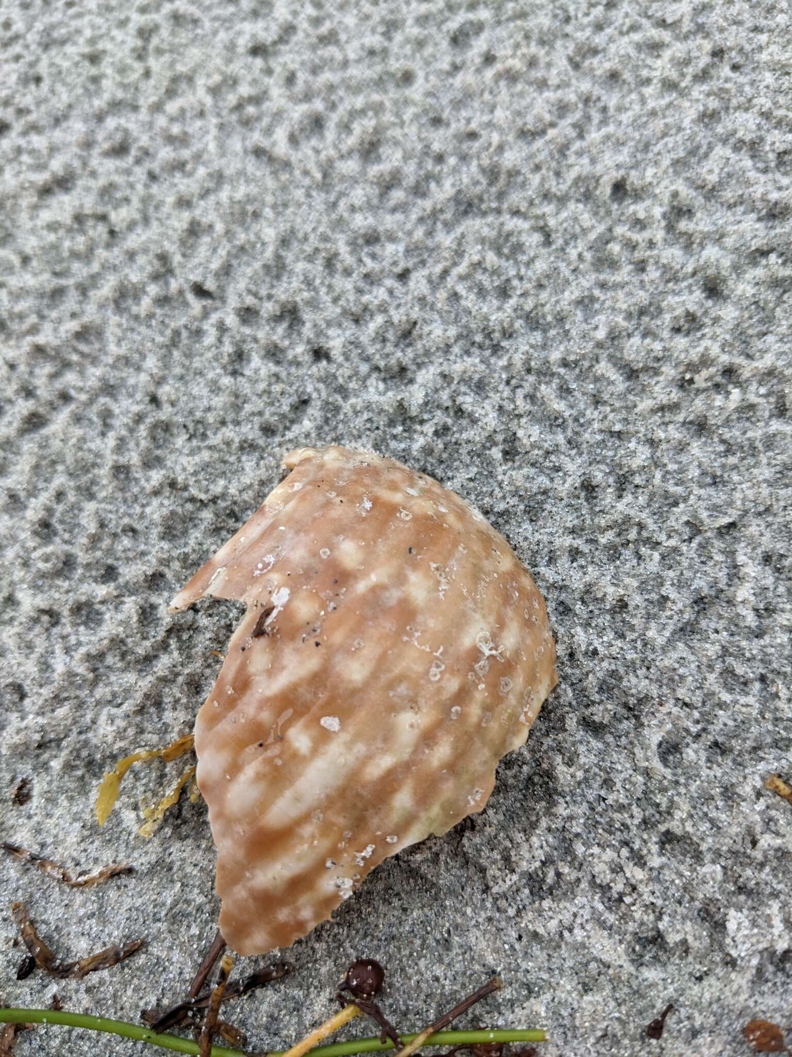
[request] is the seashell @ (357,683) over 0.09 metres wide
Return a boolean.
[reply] false
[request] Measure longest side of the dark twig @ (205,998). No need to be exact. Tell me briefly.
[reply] Maybe 0.02 metres.
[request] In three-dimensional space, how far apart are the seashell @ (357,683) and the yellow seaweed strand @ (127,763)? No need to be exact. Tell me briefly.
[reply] Around 0.05 metres.
